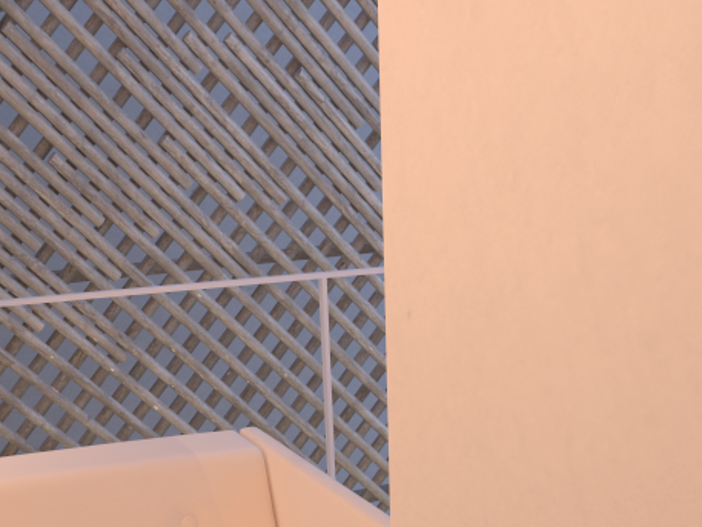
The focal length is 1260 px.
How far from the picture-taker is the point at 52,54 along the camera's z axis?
3452 millimetres

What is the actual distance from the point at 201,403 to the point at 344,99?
36.8 inches

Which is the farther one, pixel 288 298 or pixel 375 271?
pixel 288 298

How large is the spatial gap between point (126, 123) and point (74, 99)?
14cm

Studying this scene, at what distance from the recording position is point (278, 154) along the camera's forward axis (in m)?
5.13

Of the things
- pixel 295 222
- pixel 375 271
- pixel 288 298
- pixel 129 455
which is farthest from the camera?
pixel 295 222

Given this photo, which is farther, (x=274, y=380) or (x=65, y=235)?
(x=274, y=380)

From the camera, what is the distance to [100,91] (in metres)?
3.51

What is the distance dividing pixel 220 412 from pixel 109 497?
143 inches

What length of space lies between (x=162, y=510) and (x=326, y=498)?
0.23 metres

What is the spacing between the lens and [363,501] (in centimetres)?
136

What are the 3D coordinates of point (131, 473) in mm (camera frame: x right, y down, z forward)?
(-267, 248, 1526)

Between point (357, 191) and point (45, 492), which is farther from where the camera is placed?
point (357, 191)

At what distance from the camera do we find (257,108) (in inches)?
147

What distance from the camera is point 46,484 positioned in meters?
1.49

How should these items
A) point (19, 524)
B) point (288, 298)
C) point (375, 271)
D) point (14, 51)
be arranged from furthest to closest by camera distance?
point (288, 298) → point (14, 51) → point (375, 271) → point (19, 524)

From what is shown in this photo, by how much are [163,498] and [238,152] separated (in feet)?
7.38

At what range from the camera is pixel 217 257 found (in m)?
3.71

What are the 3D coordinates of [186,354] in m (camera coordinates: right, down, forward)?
(-0.47, 0.26, 3.68)

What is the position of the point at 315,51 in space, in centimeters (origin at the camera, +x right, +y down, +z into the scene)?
(-10, -54, 380)

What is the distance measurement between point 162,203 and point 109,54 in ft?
1.23

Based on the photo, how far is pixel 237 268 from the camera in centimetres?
373

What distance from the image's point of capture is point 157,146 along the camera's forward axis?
360 cm
